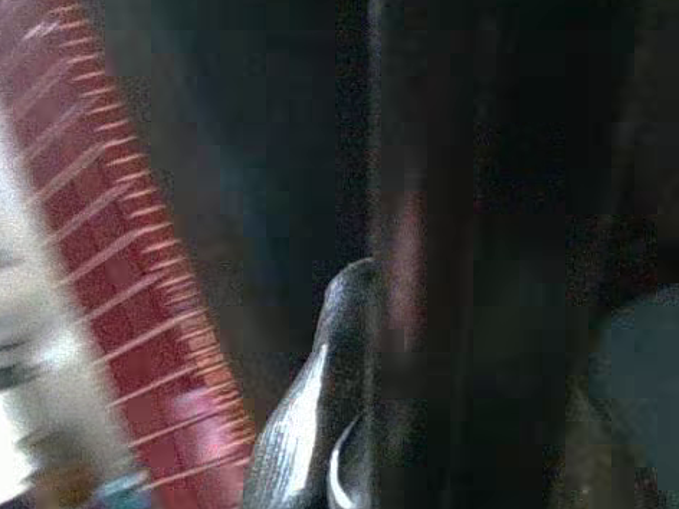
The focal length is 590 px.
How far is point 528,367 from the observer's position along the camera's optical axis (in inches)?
1.77

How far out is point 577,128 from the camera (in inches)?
1.65

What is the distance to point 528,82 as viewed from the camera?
4.2 cm

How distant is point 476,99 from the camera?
0.043 meters

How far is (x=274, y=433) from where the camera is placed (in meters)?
0.070

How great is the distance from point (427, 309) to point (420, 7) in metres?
0.023

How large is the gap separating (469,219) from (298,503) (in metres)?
0.034

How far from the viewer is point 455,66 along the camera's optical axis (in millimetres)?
43

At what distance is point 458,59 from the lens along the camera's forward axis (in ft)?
0.142

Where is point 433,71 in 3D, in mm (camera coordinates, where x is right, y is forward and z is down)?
(7, 44, -14)

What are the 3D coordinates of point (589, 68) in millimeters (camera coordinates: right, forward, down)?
(18, 41, -13)

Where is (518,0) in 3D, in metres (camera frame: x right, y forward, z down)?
(0.012, 0.041, -0.018)

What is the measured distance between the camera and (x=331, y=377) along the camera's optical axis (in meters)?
0.070

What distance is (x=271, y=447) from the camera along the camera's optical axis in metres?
0.068

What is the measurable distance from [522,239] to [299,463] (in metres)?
0.033
